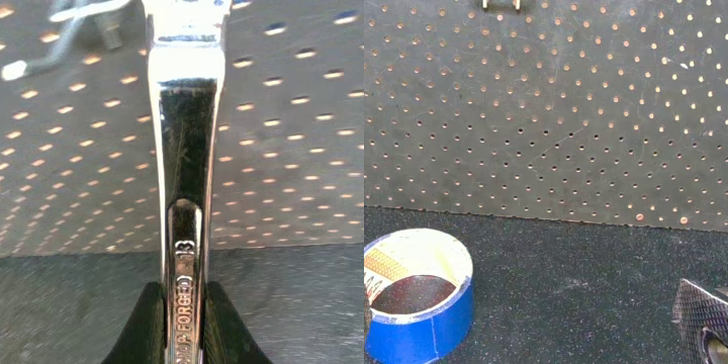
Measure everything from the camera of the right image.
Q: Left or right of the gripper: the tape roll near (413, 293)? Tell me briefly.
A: Measured against the claw, the tape roll near (413, 293) lies left.
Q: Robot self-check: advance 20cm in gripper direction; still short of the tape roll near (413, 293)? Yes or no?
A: No.
